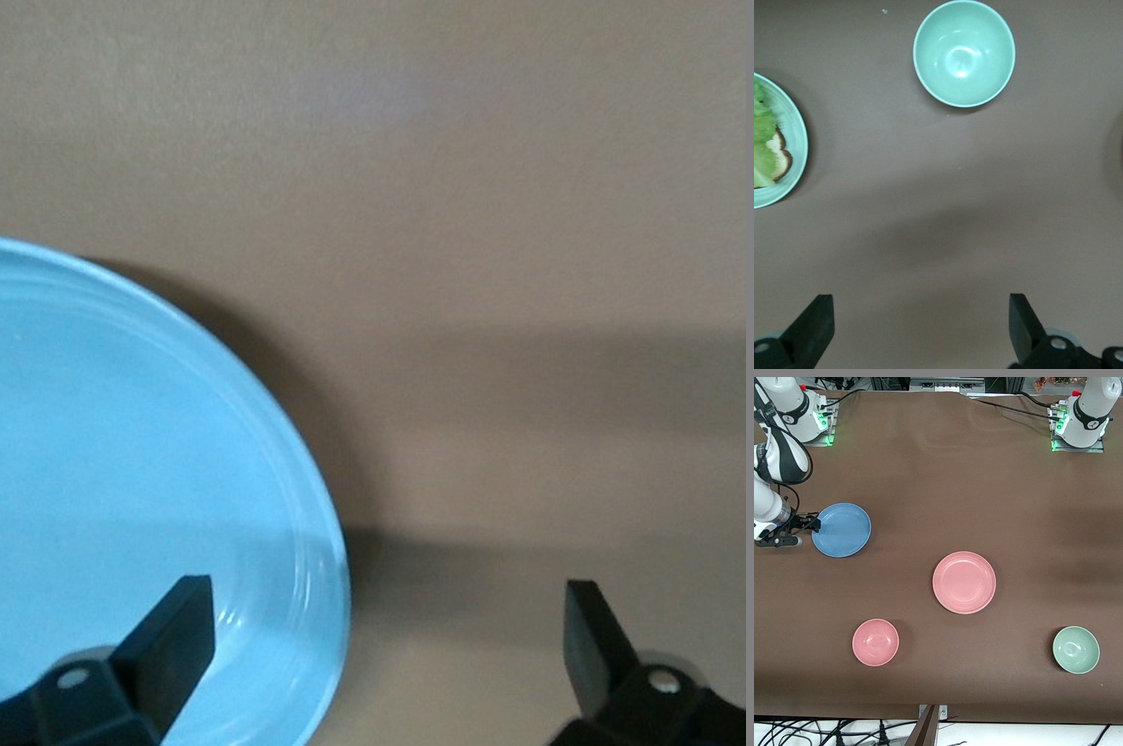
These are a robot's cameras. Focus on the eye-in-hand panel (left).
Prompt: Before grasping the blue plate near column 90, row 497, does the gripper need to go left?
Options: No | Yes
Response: Yes

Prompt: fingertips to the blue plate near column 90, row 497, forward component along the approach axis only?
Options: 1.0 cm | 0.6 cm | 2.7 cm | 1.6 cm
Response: 2.7 cm

